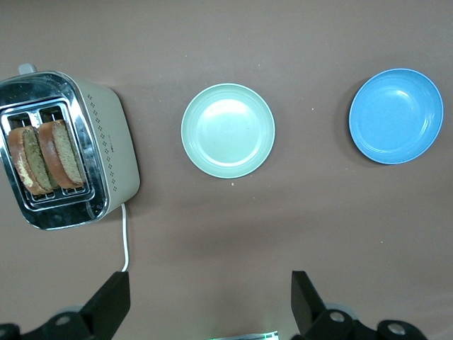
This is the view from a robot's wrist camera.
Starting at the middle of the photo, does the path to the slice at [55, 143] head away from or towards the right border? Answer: Away from.
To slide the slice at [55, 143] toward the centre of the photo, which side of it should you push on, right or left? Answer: Left.
